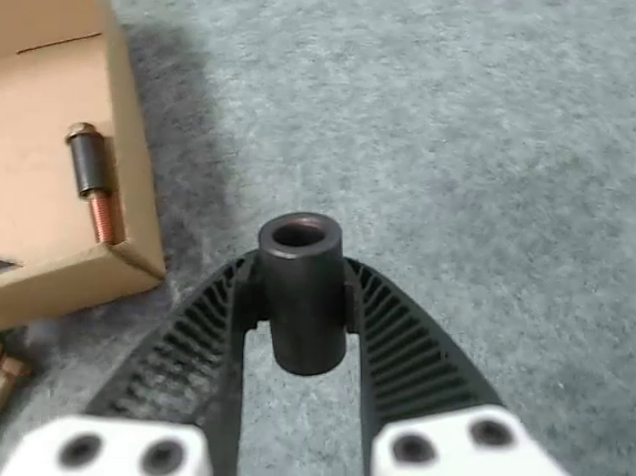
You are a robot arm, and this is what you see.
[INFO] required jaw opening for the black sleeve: 2.0 cm
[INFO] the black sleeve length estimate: 4.3 cm
